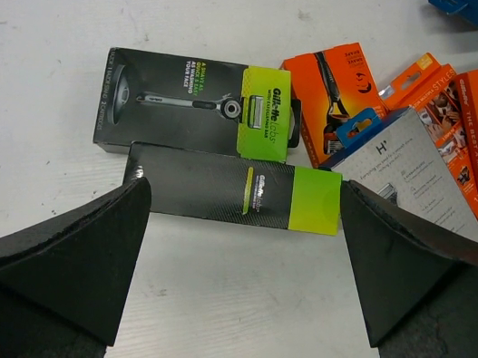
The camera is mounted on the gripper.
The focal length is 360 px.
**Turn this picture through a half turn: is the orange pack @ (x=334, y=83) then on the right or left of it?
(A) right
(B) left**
B

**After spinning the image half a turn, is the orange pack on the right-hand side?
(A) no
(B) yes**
A

